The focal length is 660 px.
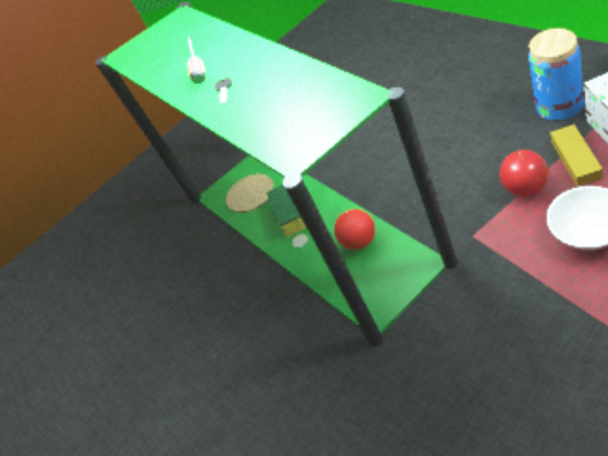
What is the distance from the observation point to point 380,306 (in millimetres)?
914

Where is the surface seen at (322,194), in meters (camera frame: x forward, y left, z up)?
(1.104, -0.033, 0.056)

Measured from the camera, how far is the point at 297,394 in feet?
2.888

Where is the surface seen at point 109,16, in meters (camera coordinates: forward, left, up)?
(1.572, 0.445, 0.492)

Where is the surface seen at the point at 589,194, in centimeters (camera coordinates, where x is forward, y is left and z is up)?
(88.1, -39.8, 4.6)

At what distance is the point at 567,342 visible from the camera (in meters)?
0.783

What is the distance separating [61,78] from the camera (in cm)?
155.8

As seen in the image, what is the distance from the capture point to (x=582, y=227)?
876 millimetres

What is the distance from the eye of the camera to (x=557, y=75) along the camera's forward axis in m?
0.956

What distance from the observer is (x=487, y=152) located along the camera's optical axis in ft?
3.406

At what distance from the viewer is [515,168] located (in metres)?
0.914

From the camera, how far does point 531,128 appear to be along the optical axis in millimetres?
1039
